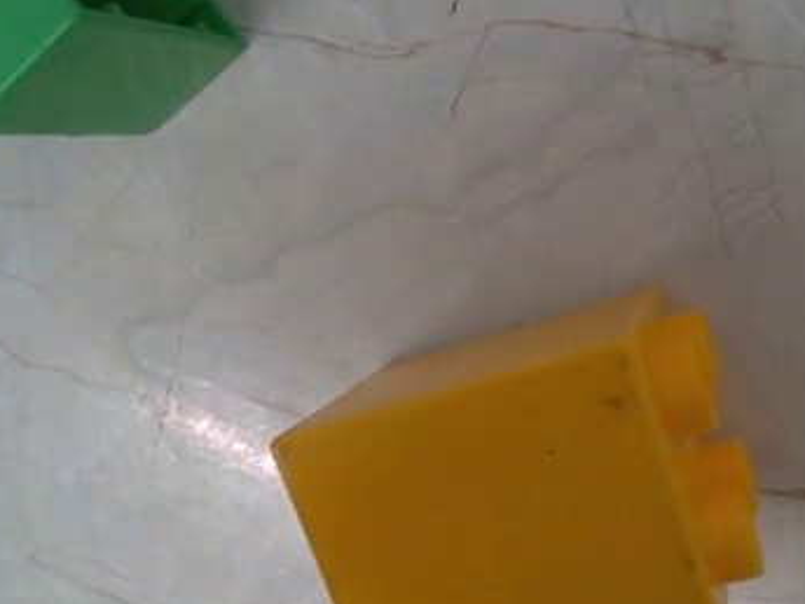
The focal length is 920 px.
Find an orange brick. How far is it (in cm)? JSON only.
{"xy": [518, 502], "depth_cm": 8.8}
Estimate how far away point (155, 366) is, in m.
0.13
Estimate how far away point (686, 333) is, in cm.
8.9
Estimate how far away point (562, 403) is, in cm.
8.5
